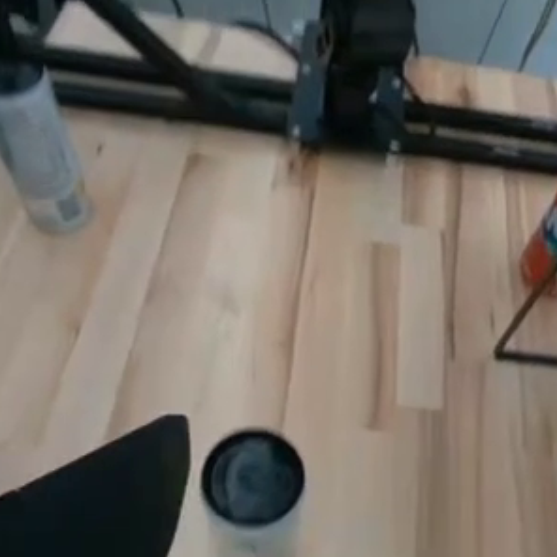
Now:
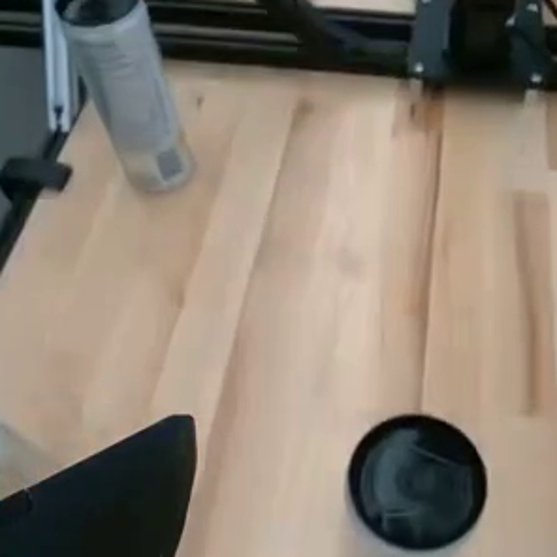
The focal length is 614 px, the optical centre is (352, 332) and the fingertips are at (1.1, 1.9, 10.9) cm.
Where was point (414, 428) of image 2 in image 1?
[258, 440]
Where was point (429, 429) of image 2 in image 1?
[267, 441]
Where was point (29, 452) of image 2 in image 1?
out of view
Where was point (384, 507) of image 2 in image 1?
[229, 497]
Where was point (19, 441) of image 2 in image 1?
out of view
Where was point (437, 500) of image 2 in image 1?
[267, 491]
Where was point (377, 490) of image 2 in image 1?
[228, 485]
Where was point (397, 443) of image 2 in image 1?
[245, 450]
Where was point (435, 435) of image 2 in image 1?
[271, 445]
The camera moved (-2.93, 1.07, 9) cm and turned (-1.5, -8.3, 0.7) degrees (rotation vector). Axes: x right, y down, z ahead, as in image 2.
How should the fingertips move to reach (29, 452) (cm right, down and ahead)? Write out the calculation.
In image 1: out of view, so can't triangulate
Depth ≈ 30.8 cm
Right of the camera = (x - centre x) * depth / focal length = (29 - 352) * 30.8 / 614 = -16.2 cm
Down from the camera = (y - centre y) * depth / focal length = (452 - 332) * 30.8 / 614 = 6.0 cm
From the fingertips = (right, down, depth) - fingertips = (-16.2, 6.0, 30.8) - (1.1, 1.9, 10.9) = (-17.3, 4.1, 19.9) cm
Between the fingers? no
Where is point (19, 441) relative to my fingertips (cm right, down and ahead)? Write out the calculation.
In image 1: out of view, so can't triangulate
Depth ≈ 30.1 cm
Right of the camera = (x - centre x) * depth / focal length = (19 - 352) * 30.1 / 614 = -16.3 cm
Down from the camera = (y - centre y) * depth / focal length = (441 - 332) * 30.1 / 614 = 5.3 cm
From the fingertips = (right, down, depth) - fingertips = (-16.3, 5.3, 30.1) - (1.1, 1.9, 10.9) = (-17.4, 3.4, 19.2) cm
Between the fingers? no
